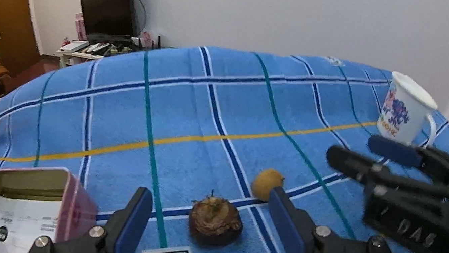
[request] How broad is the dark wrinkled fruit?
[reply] 3.8 centimetres
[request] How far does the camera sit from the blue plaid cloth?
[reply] 23.1 centimetres
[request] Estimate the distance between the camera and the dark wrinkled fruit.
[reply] 13.3 centimetres
